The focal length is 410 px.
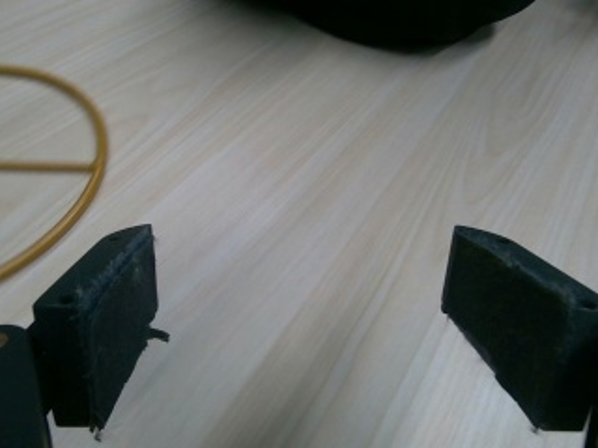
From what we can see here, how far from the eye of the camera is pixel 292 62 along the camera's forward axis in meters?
0.267

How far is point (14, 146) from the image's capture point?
196mm

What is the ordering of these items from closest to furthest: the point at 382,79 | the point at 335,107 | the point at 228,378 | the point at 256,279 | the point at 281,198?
the point at 228,378
the point at 256,279
the point at 281,198
the point at 335,107
the point at 382,79

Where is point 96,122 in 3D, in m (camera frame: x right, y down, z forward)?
(-0.110, -0.055, 0.210)

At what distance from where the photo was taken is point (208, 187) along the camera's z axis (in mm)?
196

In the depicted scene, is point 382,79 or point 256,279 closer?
point 256,279

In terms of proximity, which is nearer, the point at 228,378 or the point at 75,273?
the point at 75,273

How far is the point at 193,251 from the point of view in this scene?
0.175 m

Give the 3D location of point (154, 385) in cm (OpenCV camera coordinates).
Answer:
(-5.2, 5.8, 14.0)

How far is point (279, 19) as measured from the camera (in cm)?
29.7

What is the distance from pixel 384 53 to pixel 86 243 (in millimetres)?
229

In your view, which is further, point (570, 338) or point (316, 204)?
point (316, 204)

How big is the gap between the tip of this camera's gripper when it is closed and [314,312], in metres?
0.059

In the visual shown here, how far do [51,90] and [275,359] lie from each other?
199 millimetres

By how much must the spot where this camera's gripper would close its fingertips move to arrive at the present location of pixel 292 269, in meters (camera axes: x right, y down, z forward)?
(-0.003, 0.012, 0.062)

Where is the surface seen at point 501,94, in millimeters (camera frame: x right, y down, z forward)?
(130, -84, 271)

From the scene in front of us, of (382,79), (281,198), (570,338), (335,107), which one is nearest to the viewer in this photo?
(570,338)

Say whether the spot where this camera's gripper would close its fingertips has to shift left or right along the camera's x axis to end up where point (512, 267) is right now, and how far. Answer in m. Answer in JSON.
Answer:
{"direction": "right", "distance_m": 0.040}

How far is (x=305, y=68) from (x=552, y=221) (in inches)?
6.54

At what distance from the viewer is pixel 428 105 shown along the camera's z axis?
0.840 ft

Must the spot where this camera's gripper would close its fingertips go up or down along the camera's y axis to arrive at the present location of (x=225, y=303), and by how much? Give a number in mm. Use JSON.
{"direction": "down", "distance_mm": 25}

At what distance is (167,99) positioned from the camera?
0.231m

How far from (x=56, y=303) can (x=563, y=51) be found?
0.368 metres

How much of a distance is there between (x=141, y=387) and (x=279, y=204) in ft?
0.327

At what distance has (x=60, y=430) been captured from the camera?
0.371 ft

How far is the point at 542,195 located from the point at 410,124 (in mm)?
79

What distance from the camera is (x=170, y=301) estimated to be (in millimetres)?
159
